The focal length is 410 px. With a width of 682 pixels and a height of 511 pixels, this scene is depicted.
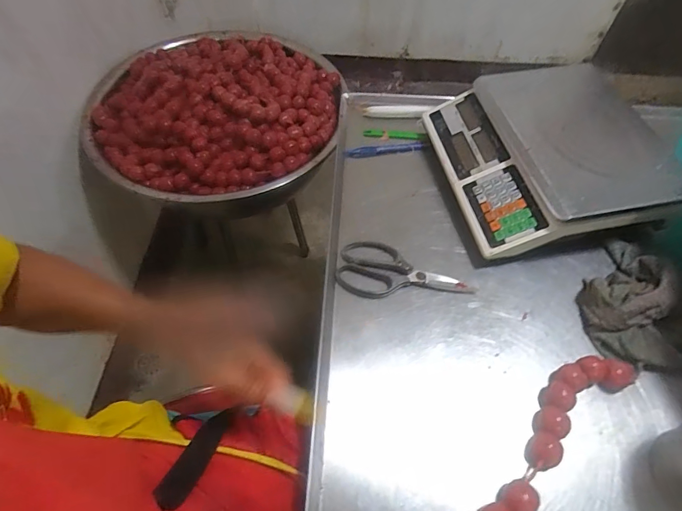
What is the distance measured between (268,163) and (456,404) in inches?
24.73

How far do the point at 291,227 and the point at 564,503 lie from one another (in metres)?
1.14

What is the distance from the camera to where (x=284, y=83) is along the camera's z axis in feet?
3.33

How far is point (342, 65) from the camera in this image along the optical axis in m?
1.93

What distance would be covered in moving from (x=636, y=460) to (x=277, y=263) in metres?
1.19

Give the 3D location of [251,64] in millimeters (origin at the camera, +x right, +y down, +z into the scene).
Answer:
(-222, -477, 1019)

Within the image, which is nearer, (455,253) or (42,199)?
(455,253)

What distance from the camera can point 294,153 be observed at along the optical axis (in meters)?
0.91

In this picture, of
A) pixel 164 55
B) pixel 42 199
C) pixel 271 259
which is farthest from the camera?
pixel 271 259

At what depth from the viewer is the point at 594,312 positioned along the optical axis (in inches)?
22.53

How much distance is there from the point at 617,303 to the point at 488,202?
0.22m

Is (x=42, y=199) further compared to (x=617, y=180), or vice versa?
(x=42, y=199)

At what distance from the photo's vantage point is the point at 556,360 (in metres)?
0.55

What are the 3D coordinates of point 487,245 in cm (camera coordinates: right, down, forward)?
(21.9, -1.6, 61.2)

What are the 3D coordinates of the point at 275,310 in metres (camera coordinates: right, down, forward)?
(-0.243, 0.206, 1.526)

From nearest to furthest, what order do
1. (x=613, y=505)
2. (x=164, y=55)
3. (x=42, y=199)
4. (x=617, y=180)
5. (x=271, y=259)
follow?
(x=613, y=505) < (x=617, y=180) < (x=42, y=199) < (x=164, y=55) < (x=271, y=259)

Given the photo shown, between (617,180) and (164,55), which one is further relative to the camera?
(164,55)

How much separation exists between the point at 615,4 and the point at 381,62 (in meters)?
1.01

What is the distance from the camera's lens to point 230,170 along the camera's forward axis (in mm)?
899

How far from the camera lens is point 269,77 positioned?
103.6 cm

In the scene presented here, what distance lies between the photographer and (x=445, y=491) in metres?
0.47

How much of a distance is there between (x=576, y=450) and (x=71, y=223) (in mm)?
1095

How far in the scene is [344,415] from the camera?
0.53m
